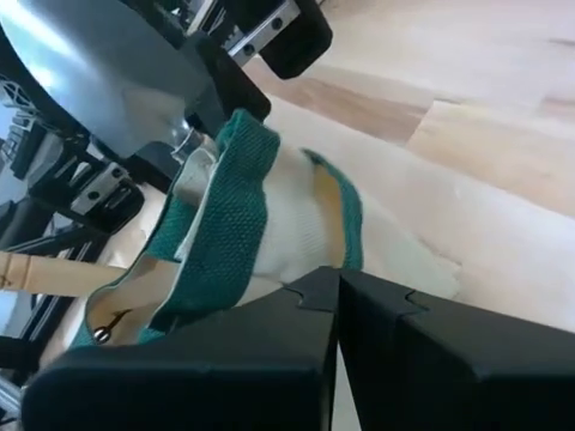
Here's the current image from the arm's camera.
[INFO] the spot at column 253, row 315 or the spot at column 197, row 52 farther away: the spot at column 197, row 52
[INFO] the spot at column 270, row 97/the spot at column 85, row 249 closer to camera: the spot at column 270, row 97
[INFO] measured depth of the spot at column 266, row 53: 22.7 cm
